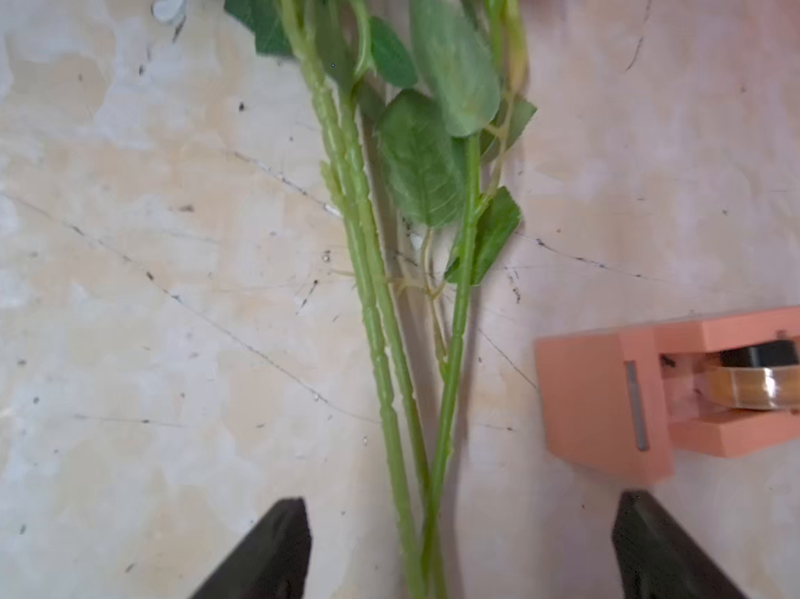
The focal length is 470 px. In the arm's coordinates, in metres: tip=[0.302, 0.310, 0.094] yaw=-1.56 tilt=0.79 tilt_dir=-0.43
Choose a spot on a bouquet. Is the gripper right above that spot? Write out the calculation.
Bouquet: at (398, 365)
Going straight down, the gripper lands at: (367, 470)
Offset right in the image ≈ 0.008 m
Offset up in the image ≈ 0.036 m
Image right, in the arm's axes = (cos(yaw), sin(yaw)) = (cos(-1.56), sin(-1.56)) = (0.011, -1.000)
Image up, in the arm's axes = (-sin(yaw), cos(yaw)) = (1.000, 0.011)
Move = offset right × image right + offset up × image up = 0.008 × (0.011, -1.000) + 0.036 × (1.000, 0.011) = (0.036, -0.008) m
Target = tip + move = (0.302, 0.310) + (0.036, -0.008) = (0.338, 0.302) m
Length of the move = √(0.036² + (-0.008)²) = 0.037 m
Lined up (within 0.02 m)? 0.037 ≥ 0.02, so no
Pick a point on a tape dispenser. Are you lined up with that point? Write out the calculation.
Tape dispenser: at (694, 396)
Going straight down, the gripper lands at: (367, 470)
Offset right in the image ≈ 0.113 m
Offset up in the image ≈ 0.026 m
Image right, in the arm's axes = (cos(yaw), sin(yaw)) = (cos(-1.56), sin(-1.56)) = (0.011, -1.000)
Image up, in the arm's axes = (-sin(yaw), cos(yaw)) = (1.000, 0.011)
Move = offset right × image right + offset up × image up = 0.113 × (0.011, -1.000) + 0.026 × (1.000, 0.011) = (0.027, -0.113) m
Target = tip + move = (0.302, 0.310) + (0.027, -0.113) = (0.329, 0.197) m
Length of the move = √(0.027² + (-0.113)²) = 0.116 m
Lined up (within 0.02 m)? 0.116 ≥ 0.02, so no
